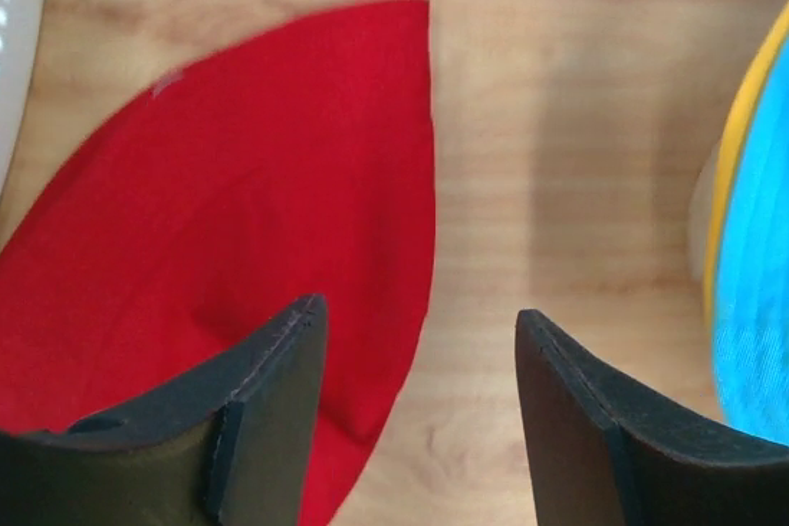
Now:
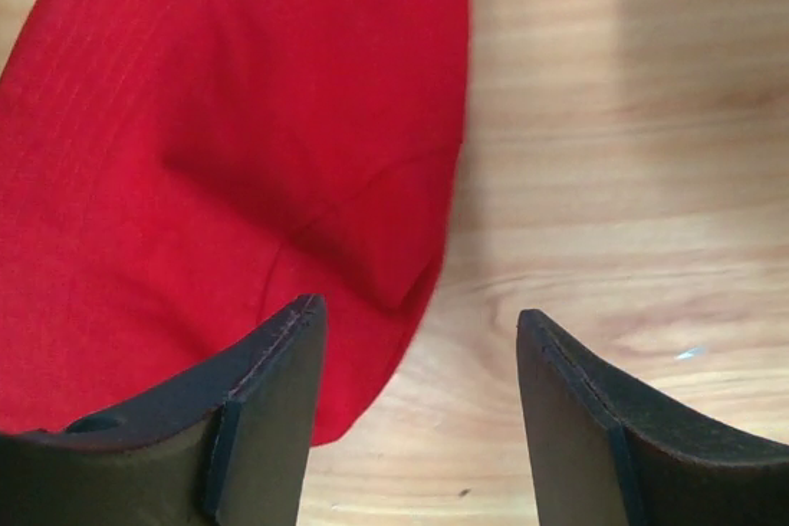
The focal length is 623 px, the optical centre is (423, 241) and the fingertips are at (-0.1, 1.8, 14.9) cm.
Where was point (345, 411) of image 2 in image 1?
[317, 518]
